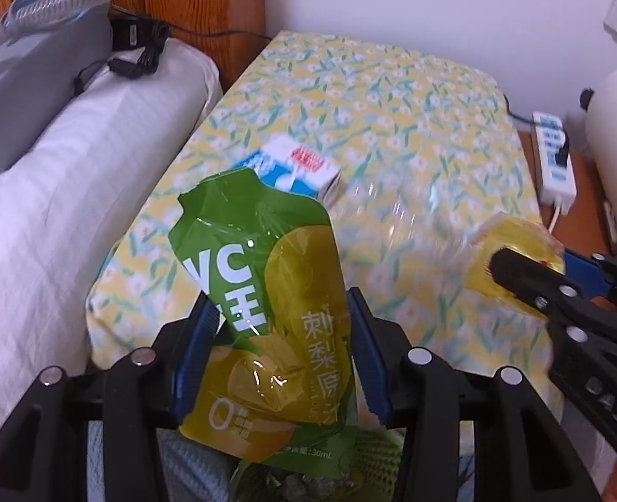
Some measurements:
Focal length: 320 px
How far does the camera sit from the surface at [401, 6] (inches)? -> Approx. 15.6 inches.
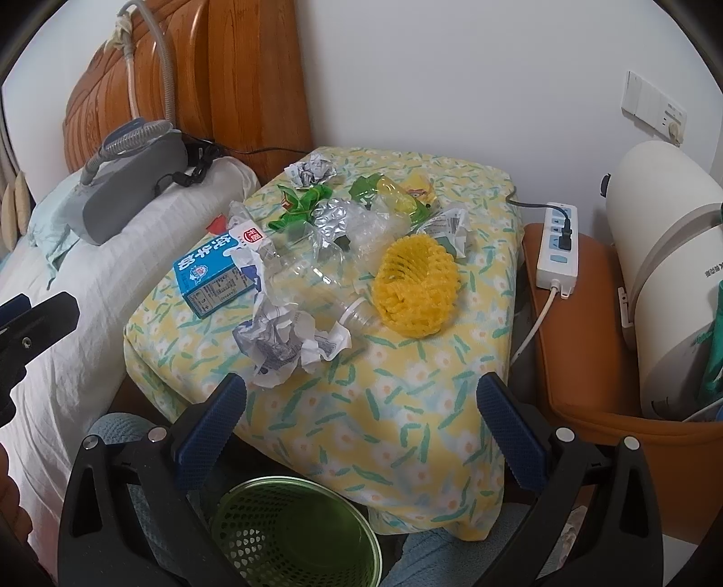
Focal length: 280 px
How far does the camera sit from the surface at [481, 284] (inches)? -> Approx. 10.2 inches.
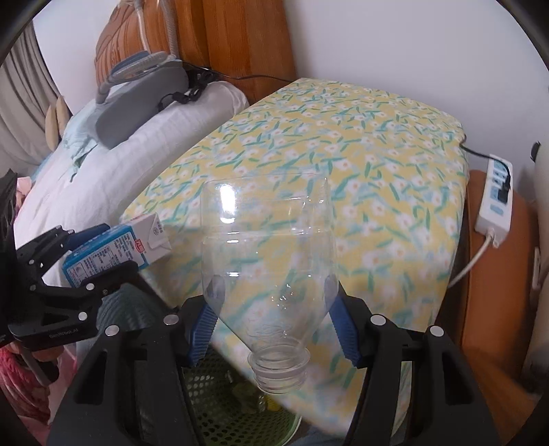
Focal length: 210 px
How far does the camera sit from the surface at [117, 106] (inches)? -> Approx. 11.0 inches.
